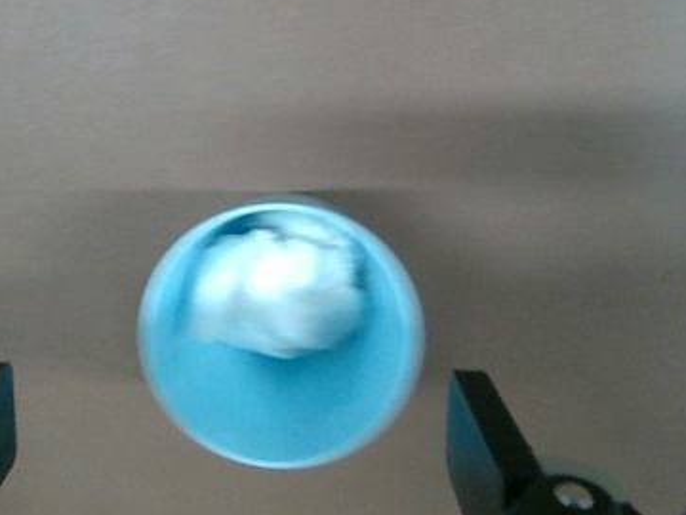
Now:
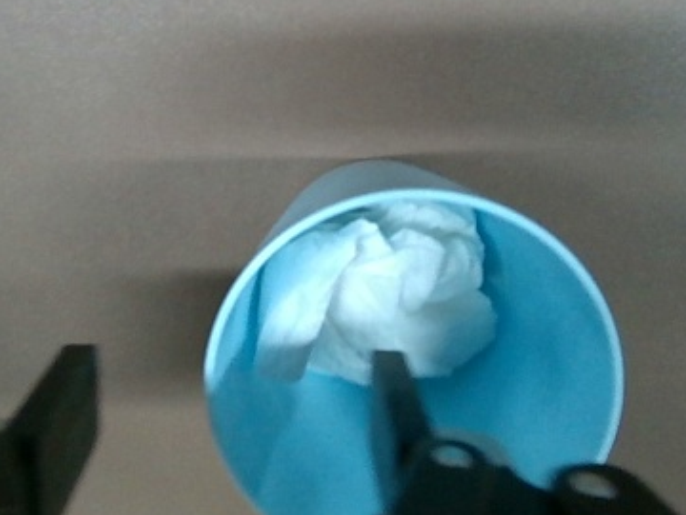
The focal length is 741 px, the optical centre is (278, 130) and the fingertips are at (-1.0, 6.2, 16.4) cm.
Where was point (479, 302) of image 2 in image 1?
[351, 294]
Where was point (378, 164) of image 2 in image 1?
[288, 197]
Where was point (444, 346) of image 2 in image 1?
[324, 325]
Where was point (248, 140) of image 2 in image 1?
[194, 177]
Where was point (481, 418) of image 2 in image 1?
[346, 382]
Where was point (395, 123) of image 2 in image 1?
[304, 167]
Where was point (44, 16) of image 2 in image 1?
[48, 81]
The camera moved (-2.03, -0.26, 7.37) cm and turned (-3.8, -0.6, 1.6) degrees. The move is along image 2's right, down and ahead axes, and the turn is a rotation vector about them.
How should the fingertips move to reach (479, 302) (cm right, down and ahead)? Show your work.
Same point in image 1: (351, 294)
Lens distortion: small
With the camera's turn undone = (351, 294) rotated by (3.8, 0.6, -1.6) degrees = (362, 241)
Shift in x = 362 - 479 = -117 px
Pixels from centre = 362 - 278 = 84 px
Depth = (focal length * move right - pixels from centre * move ahead) / shift = (741 * (-2.03) - 84 * 7.37) / (-117) = (-1504.23 - 619.08) / (-117) = -2123.31 / (-117) = 18.1 cm
Right of the camera = (x - centre x) * depth / focal length = (479 - 278) * 18.1 / 741 = 4.9 cm
Down from the camera = (y - centre y) * depth / focal length = (302 - 130) * 18.1 / 741 = 4.2 cm
From the fingertips = (right, down, depth) - fingertips = (4.9, 4.2, 18.1) - (-1.0, 6.2, 16.4) = (5.9, -2.0, 1.7) cm
Between the fingers? no
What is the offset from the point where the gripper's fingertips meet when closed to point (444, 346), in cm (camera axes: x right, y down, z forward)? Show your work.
Same point in image 1: (324, 325)
Lens distortion: small
With the camera's turn undone = (324, 325) rotated by (3.8, 0.6, -1.6) degrees = (336, 272)
Shift in x = 336 - 444 = -108 px
Pixels from centre = 336 - 278 = 58 px
Depth = (focal length * move right - pixels from centre * move ahead) / shift = (741 * (-2.03) - 58 * 7.37) / (-108) = (-1504.23 - 427.46) / (-108) = -1931.69 / (-108) = 17.9 cm
Right of the camera = (x - centre x) * depth / focal length = (444 - 278) * 17.9 / 741 = 4.0 cm
Down from the camera = (y - centre y) * depth / focal length = (346 - 130) * 17.9 / 741 = 5.2 cm
From the fingertips = (right, down, depth) - fingertips = (4.0, 5.2, 17.9) - (-1.0, 6.2, 16.4) = (5.0, -1.0, 1.5) cm
Between the fingers? no
